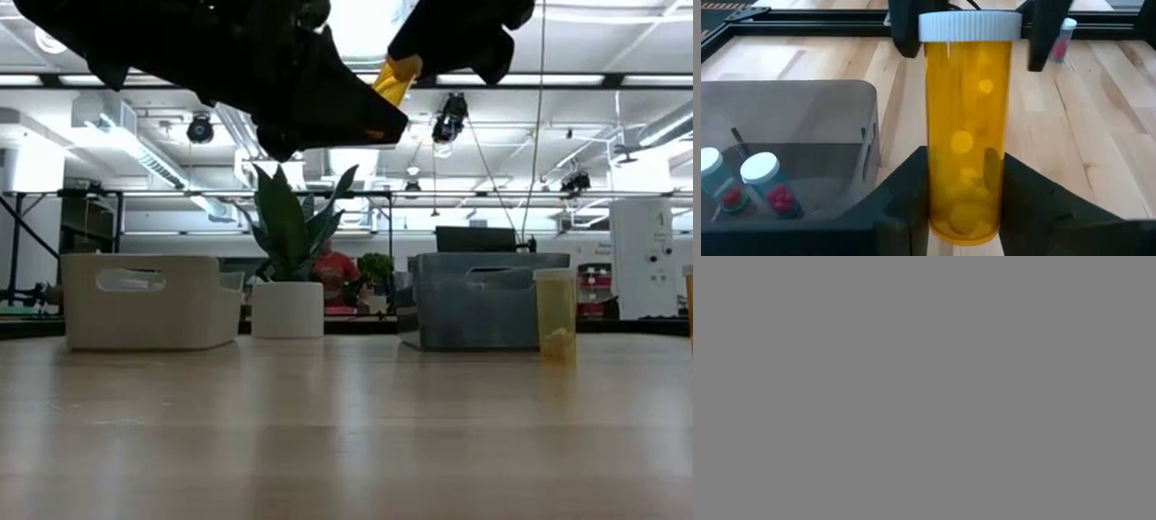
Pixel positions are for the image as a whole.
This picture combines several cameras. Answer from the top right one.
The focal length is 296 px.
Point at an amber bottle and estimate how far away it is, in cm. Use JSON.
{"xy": [968, 125], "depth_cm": 7.8}
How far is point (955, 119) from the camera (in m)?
0.078
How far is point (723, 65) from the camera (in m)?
0.456
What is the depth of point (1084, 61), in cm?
44.5
